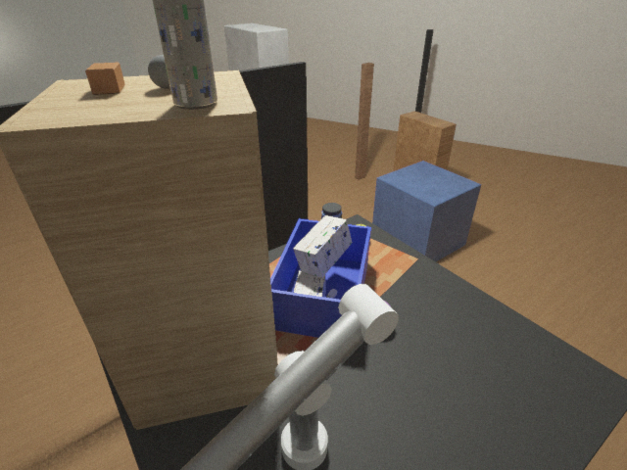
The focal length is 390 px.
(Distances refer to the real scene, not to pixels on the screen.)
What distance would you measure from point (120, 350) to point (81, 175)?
29.0 centimetres

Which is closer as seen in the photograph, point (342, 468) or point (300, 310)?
point (342, 468)

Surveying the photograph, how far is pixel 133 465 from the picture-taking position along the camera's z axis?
137.7 centimetres

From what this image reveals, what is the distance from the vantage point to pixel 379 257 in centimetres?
113.5

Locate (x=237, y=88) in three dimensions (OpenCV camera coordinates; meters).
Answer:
(-0.106, -0.204, 0.543)

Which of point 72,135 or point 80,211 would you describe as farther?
point 80,211

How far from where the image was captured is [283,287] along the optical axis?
972 mm

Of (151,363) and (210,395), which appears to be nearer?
(151,363)

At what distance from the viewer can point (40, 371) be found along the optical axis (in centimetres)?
170.2

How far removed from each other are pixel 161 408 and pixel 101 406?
43.70 inches

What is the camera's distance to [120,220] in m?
0.483

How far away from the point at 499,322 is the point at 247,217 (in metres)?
0.700

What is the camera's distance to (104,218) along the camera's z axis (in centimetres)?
47.7

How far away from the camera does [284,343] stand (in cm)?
87.4

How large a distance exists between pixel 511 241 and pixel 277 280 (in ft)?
6.866

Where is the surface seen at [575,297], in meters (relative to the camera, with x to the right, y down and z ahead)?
(1.392, 0.331, 2.074)

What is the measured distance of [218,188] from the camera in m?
0.492

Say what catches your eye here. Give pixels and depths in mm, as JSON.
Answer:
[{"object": "block", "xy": [105, 78], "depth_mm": 510}, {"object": "box", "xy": [322, 246], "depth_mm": 908}]
